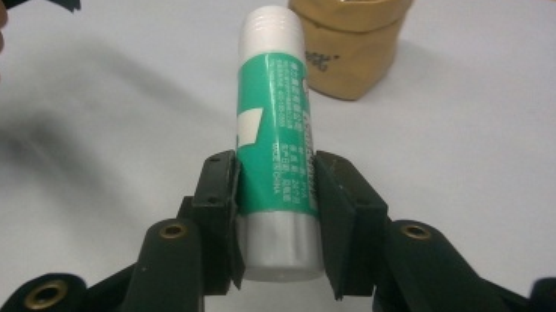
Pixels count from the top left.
How wide does the glue stick at x=279, y=229 measure?
Answer: approximately 2.0 centimeters
